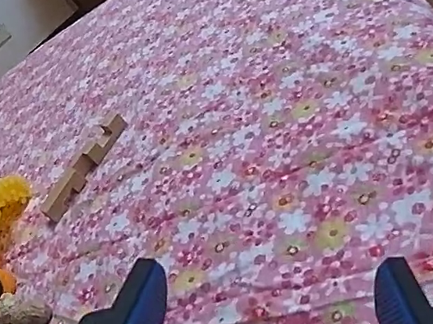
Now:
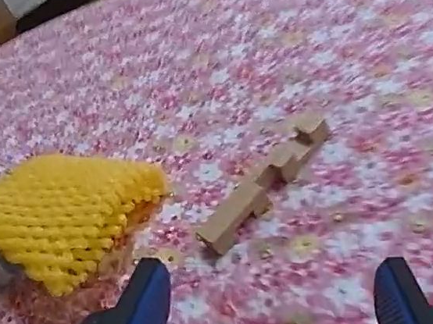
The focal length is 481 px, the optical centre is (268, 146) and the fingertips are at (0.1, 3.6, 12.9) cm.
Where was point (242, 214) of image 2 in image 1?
[65, 191]
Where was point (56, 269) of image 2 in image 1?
out of view
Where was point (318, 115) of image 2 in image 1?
[120, 113]
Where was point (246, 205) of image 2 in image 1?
[66, 184]
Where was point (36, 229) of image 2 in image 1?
out of view
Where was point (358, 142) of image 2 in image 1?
[140, 124]
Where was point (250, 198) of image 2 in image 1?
[68, 178]
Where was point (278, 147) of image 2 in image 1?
[92, 141]
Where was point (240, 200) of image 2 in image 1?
[63, 181]
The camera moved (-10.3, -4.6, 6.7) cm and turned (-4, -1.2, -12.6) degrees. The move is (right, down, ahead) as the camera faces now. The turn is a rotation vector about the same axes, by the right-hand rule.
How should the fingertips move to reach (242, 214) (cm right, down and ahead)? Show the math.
Same point in image 1: (65, 191)
Lens distortion: too large to triangulate
Depth ≈ 19.6 cm
Right of the camera = (x - centre x) · depth / focal length = (242 - 268) · 19.6 / 481 = -1.1 cm
Down from the camera = (y - centre y) · depth / focal length = (214 - 146) · 19.6 / 481 = 2.8 cm
Offset = (right, down, depth) - fingertips = (-1.1, 2.8, 19.6) - (0.1, 3.6, 12.9) = (-1.2, -0.8, 6.7) cm
Between the fingers? no
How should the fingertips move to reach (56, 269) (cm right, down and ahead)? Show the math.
Same point in image 1: out of view, so can't triangulate
Depth ≈ 17.3 cm
Right of the camera ≈ -8.4 cm
Down from the camera ≈ 4.9 cm
Offset = (right, down, depth) - fingertips = (-8.4, 4.9, 17.3) - (0.1, 3.6, 12.9) = (-8.5, 1.3, 4.4) cm
Between the fingers? no
